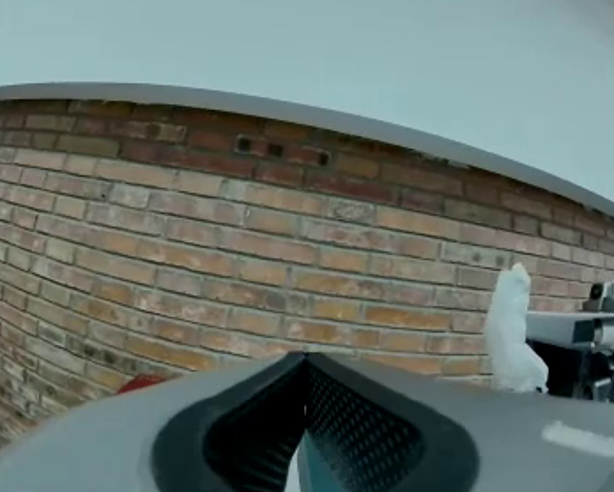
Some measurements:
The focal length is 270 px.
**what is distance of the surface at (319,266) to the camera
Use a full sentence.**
The surface at (319,266) has a depth from the camera of 610 millimetres.

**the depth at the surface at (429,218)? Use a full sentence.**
The camera's distance to the surface at (429,218) comes out to 638 millimetres.

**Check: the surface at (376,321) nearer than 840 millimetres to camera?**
Yes

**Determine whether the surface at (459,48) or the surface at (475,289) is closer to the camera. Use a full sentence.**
The surface at (459,48) and the surface at (475,289) differ in depth, and the closer of them is the surface at (459,48).

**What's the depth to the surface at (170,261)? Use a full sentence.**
In this image, the depth of the surface at (170,261) is roughly 580 millimetres.

